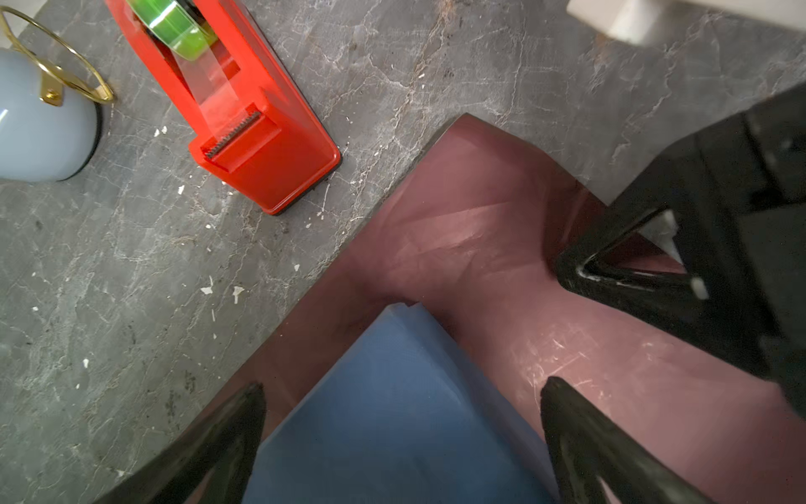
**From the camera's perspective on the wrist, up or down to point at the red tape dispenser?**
Up

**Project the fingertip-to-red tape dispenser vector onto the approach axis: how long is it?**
8.5 cm

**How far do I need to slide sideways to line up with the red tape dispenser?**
Left by 6.8 cm

